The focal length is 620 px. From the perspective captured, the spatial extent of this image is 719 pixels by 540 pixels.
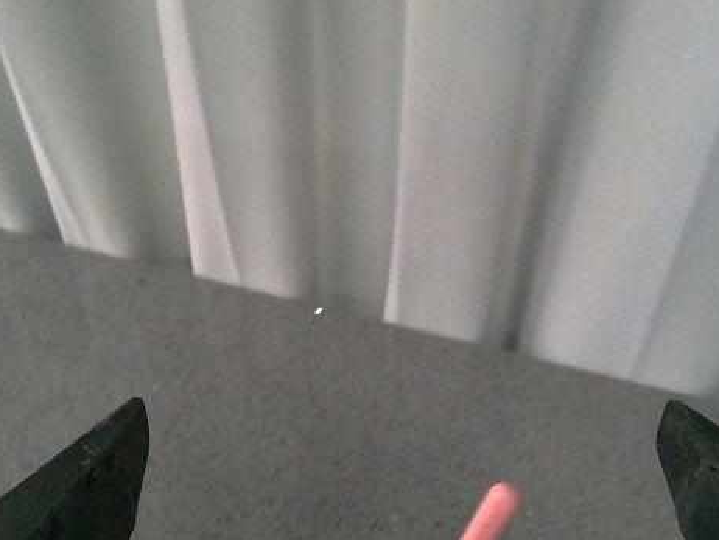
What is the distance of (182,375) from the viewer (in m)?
0.478

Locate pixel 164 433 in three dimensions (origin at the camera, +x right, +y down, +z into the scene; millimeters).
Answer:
(-139, 116, 434)

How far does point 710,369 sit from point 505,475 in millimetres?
190

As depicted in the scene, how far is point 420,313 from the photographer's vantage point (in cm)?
51.6

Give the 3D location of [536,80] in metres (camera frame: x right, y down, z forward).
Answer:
(0.117, -0.126, 0.414)

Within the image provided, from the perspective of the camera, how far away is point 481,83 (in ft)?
1.277

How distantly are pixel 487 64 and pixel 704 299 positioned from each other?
0.218 metres

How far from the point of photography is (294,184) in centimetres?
51.4

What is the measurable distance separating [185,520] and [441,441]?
177 millimetres

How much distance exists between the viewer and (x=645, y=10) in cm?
34.3

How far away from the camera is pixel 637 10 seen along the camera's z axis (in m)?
0.347

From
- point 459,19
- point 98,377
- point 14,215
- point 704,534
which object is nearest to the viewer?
point 704,534

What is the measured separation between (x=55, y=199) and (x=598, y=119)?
47.8cm

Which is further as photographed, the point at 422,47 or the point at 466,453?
the point at 466,453

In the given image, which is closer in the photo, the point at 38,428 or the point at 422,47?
the point at 422,47

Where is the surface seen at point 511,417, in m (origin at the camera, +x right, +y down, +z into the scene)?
(0.109, 0.107, 0.450)

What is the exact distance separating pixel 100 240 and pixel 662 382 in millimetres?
512

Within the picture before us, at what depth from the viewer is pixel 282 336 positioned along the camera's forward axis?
0.515 metres

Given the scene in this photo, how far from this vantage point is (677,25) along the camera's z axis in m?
0.332

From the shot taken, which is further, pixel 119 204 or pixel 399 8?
pixel 119 204

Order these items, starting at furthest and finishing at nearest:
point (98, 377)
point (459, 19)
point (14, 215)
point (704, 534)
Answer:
point (14, 215) > point (98, 377) > point (459, 19) > point (704, 534)

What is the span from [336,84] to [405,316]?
196 mm

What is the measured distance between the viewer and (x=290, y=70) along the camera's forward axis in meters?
0.454
